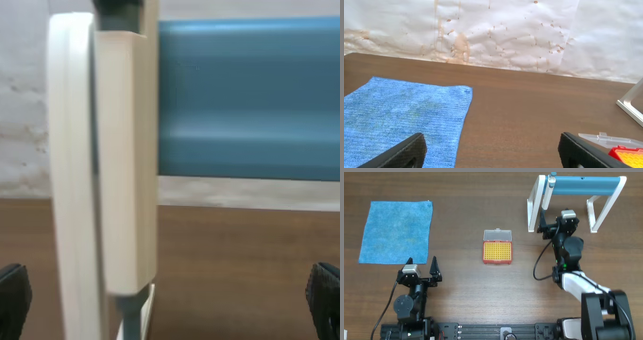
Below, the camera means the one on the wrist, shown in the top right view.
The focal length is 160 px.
From the viewpoint of this photo, the spot at pixel (354, 98) is 0.356 m away.
From the lens, the blue woven cloth at pixel (395, 117) is about 0.322 m away.
Along the camera's viewing axis, the spot at pixel (564, 143) is 0.087 m out.
The camera sees the spot at pixel (623, 48) at a depth of 0.595 m.
In this image, the depth of the spot at pixel (463, 88) is roughly 0.440 m.
